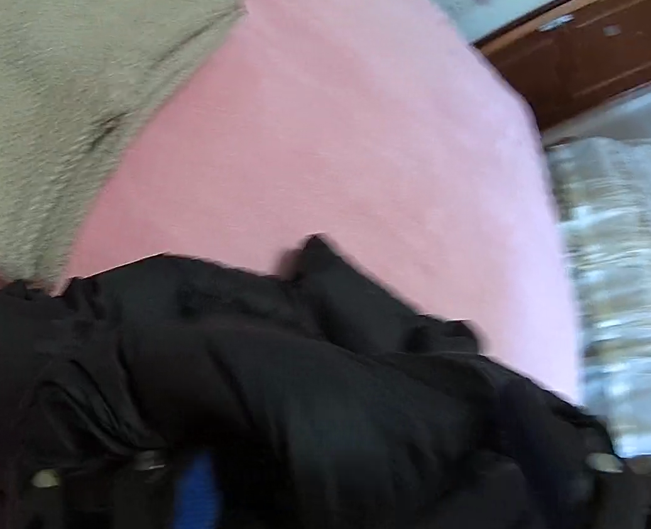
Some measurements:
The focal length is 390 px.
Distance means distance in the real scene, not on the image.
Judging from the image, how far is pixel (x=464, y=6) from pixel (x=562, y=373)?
I get 169.9 centimeters.

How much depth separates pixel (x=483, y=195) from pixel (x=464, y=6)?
About 88.9 centimeters further away.

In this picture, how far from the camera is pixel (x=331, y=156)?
35.0 centimeters.

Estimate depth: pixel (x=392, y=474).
Somewhere near 10.2 centimeters.

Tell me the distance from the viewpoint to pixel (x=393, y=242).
That's 36.6 centimeters.

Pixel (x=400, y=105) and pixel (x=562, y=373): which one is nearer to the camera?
Pixel (x=400, y=105), it seems.

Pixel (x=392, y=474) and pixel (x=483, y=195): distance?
That's roughly 54.9 centimeters.

